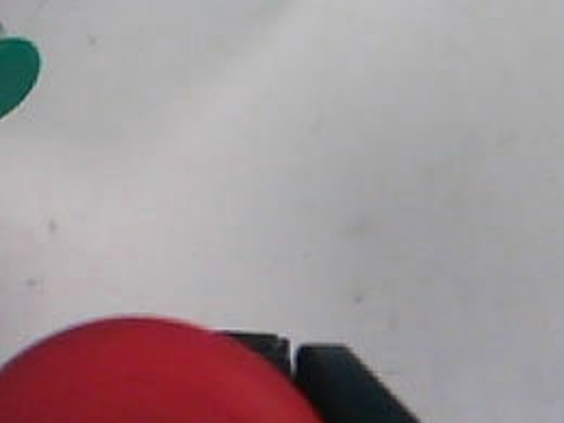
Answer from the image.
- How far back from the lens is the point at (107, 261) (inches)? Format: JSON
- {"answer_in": 13.5}
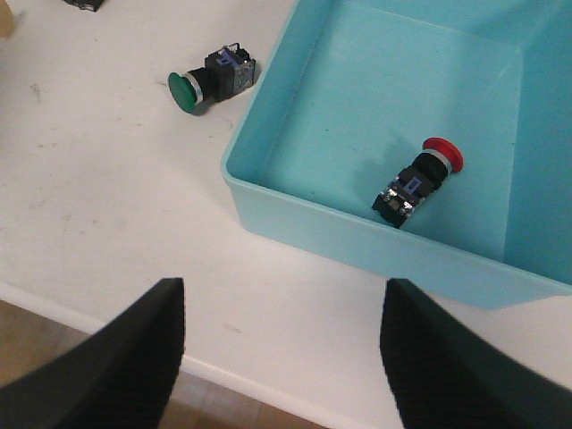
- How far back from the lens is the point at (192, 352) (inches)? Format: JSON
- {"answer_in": 12.9}
